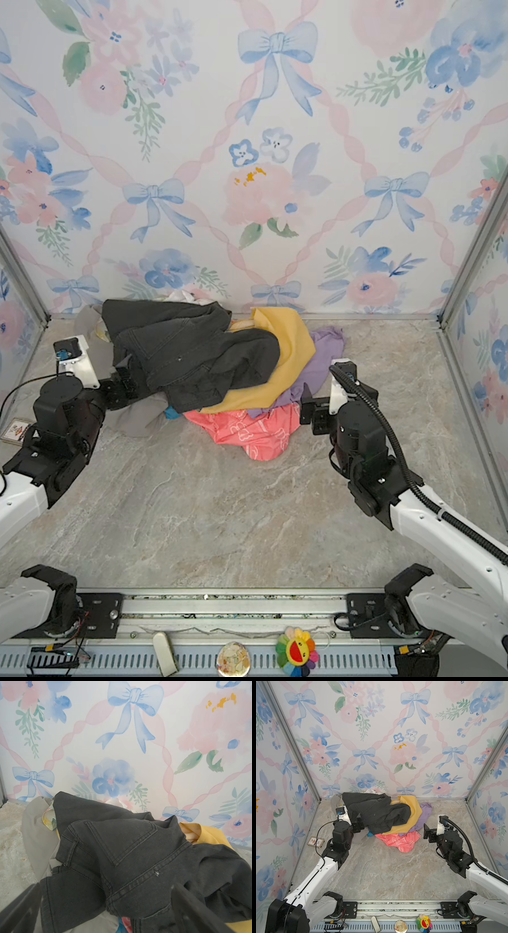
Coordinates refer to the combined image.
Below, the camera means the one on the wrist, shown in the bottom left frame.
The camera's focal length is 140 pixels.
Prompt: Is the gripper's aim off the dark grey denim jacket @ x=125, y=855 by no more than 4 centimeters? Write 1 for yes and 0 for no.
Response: 0

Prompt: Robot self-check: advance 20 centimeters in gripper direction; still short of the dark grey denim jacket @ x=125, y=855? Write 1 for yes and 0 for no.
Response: 0

